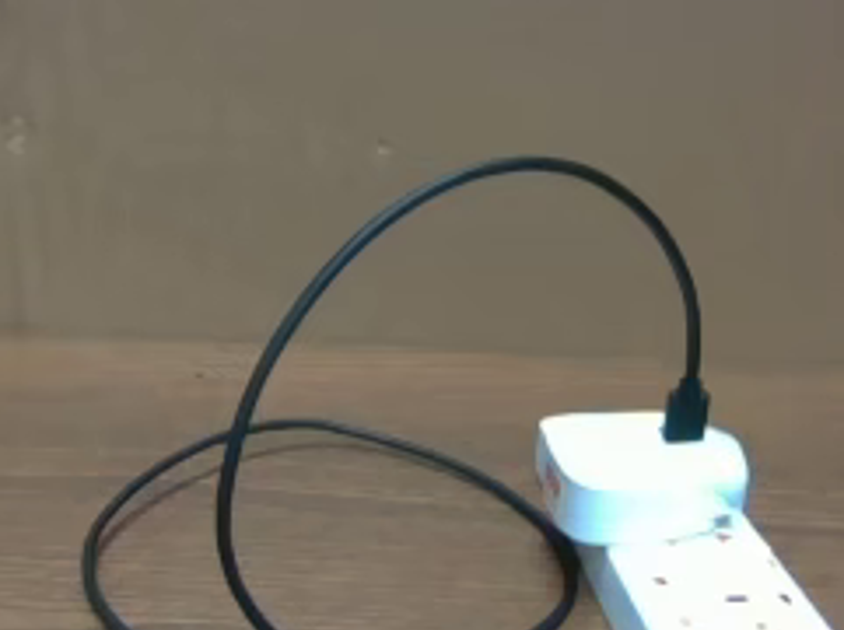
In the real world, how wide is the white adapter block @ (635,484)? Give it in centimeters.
4.5 centimeters.

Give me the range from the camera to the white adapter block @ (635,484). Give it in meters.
0.396 meters.

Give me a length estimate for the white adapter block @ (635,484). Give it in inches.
2.8 inches.

